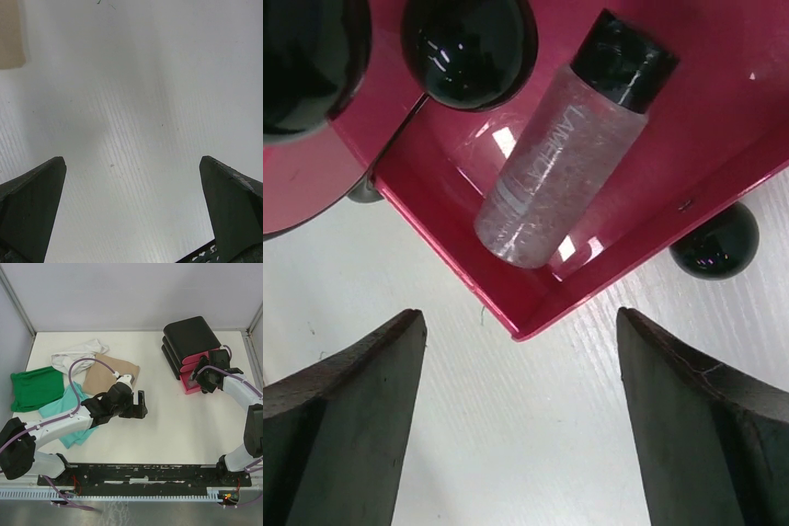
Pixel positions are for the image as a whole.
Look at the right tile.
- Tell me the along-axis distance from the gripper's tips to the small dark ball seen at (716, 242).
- 2.9cm
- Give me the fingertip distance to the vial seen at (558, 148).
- 5.3cm
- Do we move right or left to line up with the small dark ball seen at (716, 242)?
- right
